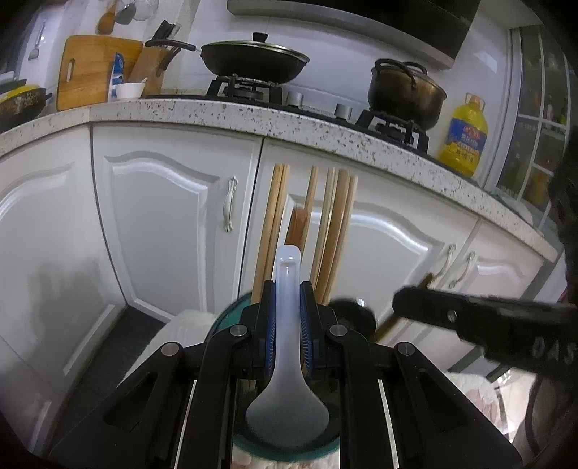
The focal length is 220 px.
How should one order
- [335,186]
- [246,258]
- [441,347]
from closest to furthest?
[335,186] < [246,258] < [441,347]

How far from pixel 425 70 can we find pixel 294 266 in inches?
26.79

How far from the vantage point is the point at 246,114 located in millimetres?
284

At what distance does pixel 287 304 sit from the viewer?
0.354ft

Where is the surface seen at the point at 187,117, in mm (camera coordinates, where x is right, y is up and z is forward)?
(-157, 190, 294)

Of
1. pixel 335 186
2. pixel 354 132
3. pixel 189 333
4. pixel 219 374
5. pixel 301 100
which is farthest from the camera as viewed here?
pixel 301 100

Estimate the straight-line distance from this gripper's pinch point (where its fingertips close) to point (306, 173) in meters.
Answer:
0.253

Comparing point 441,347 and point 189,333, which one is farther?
point 441,347

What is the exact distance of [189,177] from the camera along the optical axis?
1.222 ft

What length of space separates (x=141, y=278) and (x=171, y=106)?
1.674ft

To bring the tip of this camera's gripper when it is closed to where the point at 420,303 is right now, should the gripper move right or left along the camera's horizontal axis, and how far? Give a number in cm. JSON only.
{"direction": "right", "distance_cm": 6.8}

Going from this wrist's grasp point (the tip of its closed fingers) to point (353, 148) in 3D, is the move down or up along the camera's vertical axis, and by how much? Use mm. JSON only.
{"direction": "up", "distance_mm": 159}

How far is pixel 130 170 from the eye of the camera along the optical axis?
38.1 centimetres

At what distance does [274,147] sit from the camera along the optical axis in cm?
32.9

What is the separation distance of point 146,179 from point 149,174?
0.017 m

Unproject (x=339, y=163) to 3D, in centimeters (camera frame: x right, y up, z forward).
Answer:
(8.2, 11.2, 32.4)

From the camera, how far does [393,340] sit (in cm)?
53.3

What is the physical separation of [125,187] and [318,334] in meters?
0.523

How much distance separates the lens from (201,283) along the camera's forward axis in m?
0.513

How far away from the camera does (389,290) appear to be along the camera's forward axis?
1.446 ft

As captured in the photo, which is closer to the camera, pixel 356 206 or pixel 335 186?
pixel 335 186

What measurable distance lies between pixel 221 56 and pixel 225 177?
36.5cm

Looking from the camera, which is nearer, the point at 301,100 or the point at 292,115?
the point at 292,115

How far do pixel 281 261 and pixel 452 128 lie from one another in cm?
89.8

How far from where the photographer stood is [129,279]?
58.4 cm

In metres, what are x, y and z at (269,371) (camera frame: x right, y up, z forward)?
(-0.006, -0.049, 0.069)

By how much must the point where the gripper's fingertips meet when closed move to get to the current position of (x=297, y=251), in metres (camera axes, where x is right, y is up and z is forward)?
(0.007, 0.025, 0.006)
